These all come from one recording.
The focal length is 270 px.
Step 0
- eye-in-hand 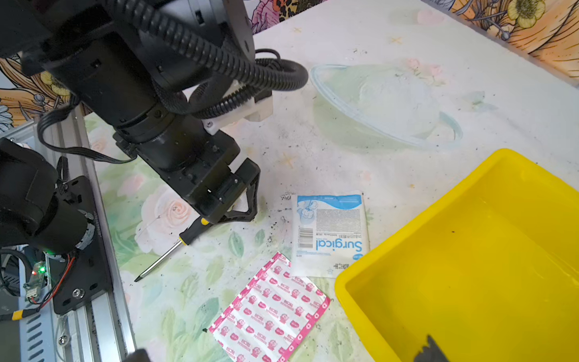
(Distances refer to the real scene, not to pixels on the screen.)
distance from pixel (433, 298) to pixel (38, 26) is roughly 370 mm
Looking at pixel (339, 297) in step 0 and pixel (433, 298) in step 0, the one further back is pixel (433, 298) in step 0.
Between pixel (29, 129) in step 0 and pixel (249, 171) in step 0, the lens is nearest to pixel (249, 171) in step 0.
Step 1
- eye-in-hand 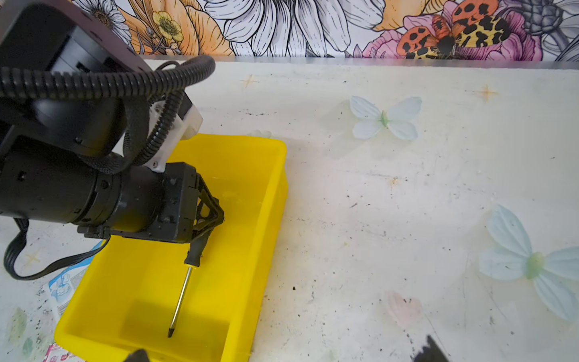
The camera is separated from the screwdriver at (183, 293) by 308 mm.
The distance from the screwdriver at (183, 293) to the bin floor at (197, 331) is 46 mm.
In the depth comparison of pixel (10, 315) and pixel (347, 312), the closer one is pixel (347, 312).
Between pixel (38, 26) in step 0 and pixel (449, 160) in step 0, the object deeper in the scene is pixel (449, 160) in step 0.
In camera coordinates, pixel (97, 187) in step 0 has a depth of 427 mm.
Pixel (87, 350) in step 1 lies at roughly 220 mm from the camera.
